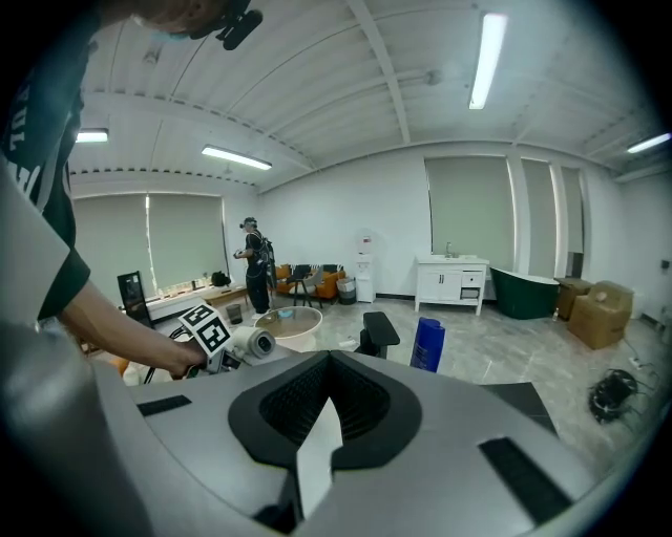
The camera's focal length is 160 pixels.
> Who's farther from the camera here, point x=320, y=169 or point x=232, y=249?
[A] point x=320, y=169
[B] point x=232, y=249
[B]
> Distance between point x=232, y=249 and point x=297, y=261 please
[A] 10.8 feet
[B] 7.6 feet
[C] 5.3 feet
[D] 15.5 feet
[C]
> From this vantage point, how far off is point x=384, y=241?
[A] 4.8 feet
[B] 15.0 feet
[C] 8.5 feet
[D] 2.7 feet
[C]
